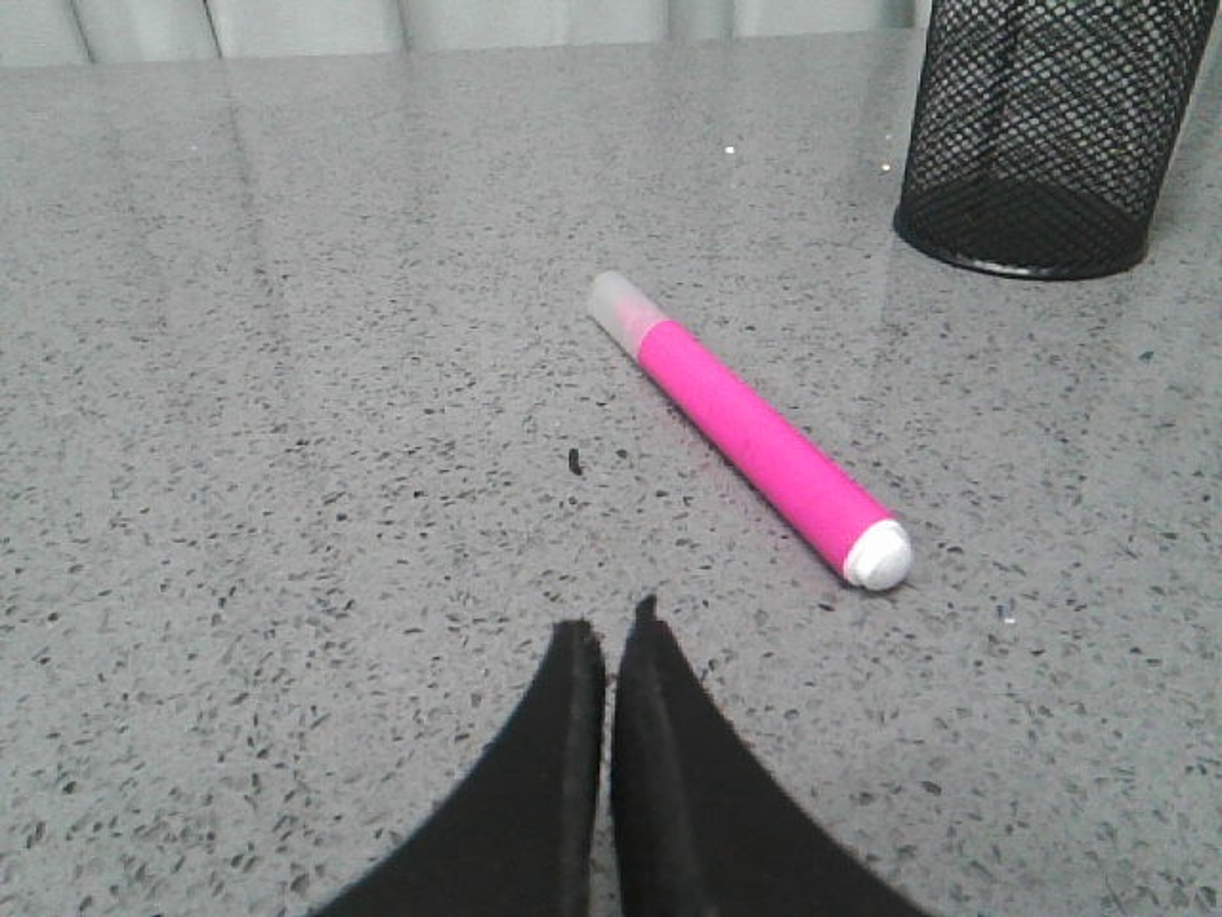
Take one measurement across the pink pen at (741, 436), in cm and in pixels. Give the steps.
Real span ≈ 1.5 cm
Edge pixels: (724, 454), (771, 407)
Span in the image = sqrt((771 - 724)^2 + (454 - 407)^2) = 66 px
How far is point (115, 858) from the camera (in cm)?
14.6
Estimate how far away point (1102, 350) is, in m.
0.263
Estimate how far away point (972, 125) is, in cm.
29.1
